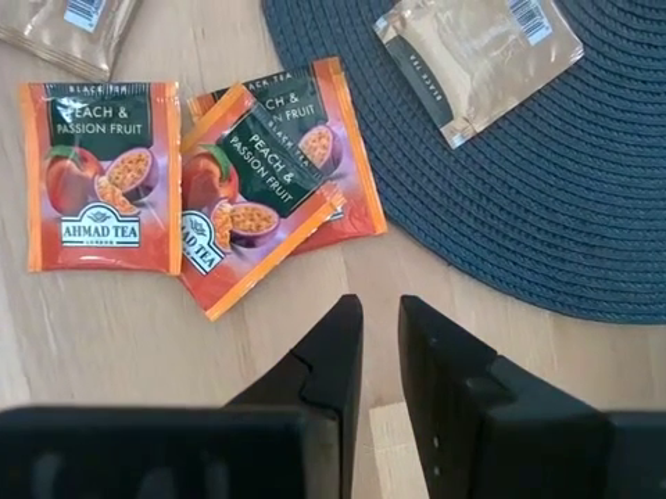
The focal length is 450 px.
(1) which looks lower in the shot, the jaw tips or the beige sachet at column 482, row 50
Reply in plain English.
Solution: In the shot, the jaw tips appear lower than the beige sachet at column 482, row 50.
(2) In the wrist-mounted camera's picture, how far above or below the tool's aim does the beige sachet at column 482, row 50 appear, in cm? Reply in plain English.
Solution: 6.8 cm up in the tool frame.
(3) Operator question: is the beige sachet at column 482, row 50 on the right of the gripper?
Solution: Yep.
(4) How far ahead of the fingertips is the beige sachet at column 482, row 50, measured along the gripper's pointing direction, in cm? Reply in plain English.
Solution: Approximately 11.8 cm.
